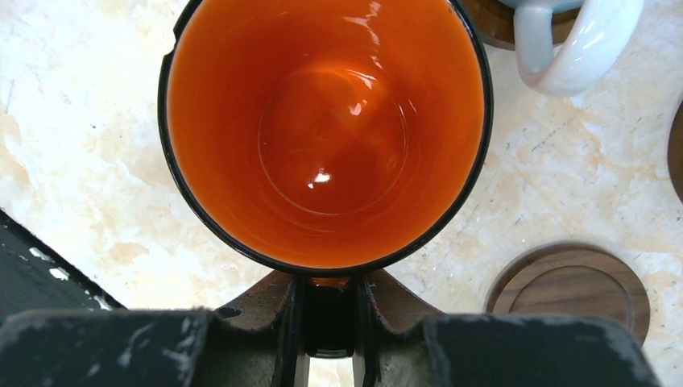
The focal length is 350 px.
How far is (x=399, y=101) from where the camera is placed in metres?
0.151

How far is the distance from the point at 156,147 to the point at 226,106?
0.097 metres

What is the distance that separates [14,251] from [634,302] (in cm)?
36.2

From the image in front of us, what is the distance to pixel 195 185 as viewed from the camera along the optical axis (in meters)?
0.094

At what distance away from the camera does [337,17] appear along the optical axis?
120 mm

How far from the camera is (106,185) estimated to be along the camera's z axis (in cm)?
20.0

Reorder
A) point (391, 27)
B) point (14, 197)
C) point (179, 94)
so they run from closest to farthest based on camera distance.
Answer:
point (179, 94)
point (391, 27)
point (14, 197)

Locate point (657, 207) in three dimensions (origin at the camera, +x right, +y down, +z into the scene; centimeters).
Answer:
(17.3, 0.6, 18.9)

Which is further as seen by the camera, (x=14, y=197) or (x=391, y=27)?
(x=14, y=197)

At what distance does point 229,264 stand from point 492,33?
0.617ft

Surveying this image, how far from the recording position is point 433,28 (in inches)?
3.94

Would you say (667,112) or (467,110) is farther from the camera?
(667,112)

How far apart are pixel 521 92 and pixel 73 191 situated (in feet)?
0.843

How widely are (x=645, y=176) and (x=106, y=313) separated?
24.3 centimetres

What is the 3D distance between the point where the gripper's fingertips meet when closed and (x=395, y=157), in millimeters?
48

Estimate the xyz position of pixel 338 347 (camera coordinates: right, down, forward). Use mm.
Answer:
(-1, 47, 107)

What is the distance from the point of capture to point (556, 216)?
0.630 feet

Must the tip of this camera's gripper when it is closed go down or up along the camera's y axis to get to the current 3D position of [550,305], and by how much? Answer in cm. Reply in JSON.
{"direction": "down", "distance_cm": 4.2}

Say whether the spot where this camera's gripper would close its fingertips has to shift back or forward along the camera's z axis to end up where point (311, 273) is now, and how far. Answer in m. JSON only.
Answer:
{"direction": "back", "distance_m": 0.054}

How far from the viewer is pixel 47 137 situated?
19.6 centimetres

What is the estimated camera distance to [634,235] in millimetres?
192

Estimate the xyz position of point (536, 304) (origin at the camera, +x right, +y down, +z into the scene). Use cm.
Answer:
(11.0, 6.1, 19.6)

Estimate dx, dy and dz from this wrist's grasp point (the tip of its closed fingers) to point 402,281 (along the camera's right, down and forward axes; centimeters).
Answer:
(3.9, 2.9, 5.3)

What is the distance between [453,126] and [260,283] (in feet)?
0.247

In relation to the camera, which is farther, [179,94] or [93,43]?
[93,43]

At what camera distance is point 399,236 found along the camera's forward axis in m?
0.101

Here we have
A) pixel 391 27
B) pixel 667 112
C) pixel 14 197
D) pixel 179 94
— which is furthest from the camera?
pixel 14 197
